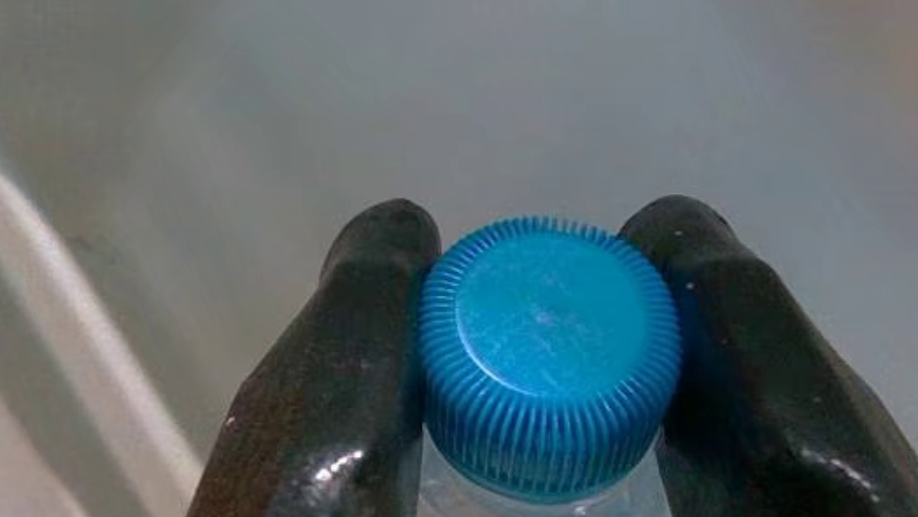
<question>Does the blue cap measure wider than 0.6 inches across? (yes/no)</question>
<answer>yes</answer>
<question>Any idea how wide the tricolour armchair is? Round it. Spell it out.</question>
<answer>tricolour armchair not visible</answer>
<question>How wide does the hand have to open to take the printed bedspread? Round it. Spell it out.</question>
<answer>not visible</answer>
